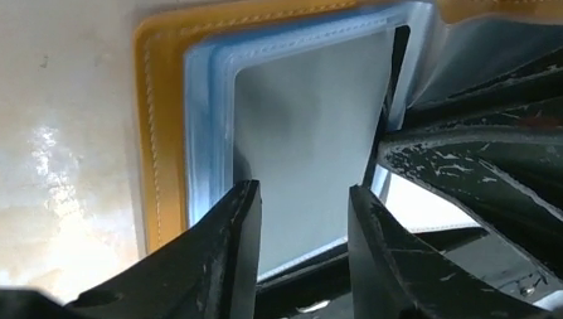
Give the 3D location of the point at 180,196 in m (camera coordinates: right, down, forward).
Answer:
(-0.028, 0.010, 0.155)

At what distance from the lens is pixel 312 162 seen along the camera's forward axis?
16.6cm

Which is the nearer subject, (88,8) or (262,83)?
(88,8)

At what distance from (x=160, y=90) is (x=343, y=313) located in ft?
0.559

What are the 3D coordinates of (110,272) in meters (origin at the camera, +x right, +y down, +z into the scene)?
(-0.052, 0.035, 0.171)

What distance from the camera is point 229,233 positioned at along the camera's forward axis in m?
0.107

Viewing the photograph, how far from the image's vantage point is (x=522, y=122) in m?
0.132

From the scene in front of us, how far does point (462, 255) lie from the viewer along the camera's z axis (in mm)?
279

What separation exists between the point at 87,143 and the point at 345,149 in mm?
76

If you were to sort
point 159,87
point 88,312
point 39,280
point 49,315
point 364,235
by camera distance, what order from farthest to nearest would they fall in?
point 39,280 → point 159,87 → point 364,235 → point 88,312 → point 49,315

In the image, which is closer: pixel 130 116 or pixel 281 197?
pixel 130 116

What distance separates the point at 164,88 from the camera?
0.131 metres

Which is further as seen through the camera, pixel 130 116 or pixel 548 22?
pixel 548 22

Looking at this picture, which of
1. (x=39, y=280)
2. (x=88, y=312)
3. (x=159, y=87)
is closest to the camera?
(x=88, y=312)

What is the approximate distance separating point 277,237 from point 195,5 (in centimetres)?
8.7

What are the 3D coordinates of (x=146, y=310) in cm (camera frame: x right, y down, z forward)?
(-1.6, 1.8, 6.7)

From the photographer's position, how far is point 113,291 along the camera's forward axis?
0.078 meters

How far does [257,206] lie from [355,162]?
1.83 inches

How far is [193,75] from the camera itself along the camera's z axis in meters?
0.129

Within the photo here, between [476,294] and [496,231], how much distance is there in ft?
0.304

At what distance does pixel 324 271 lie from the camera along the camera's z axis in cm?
24.1

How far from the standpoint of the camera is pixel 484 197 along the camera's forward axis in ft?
0.535

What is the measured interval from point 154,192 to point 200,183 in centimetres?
1.4
